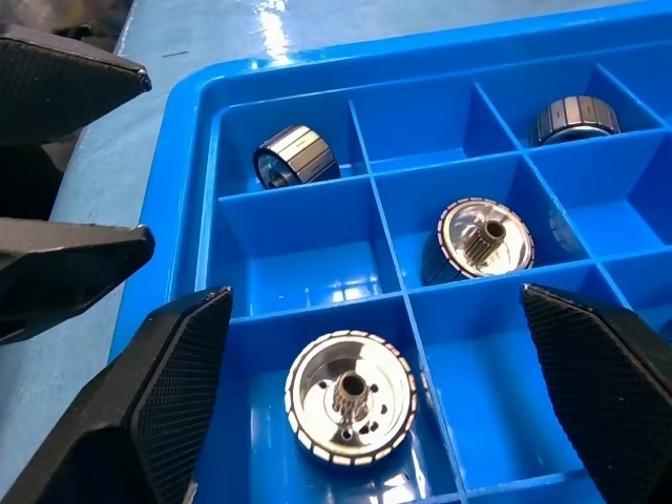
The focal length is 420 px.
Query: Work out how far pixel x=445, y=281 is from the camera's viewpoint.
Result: Depth: 14.3 cm.
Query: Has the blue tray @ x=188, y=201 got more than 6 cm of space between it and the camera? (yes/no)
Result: Yes.
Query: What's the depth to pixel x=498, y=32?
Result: About 16.5 cm.
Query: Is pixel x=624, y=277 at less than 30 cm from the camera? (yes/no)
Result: Yes.
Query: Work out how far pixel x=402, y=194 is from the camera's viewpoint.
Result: Looks like 15.2 cm.
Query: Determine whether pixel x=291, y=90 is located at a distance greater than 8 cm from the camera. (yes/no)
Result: Yes.
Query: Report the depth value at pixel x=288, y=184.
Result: That's 17.0 cm.
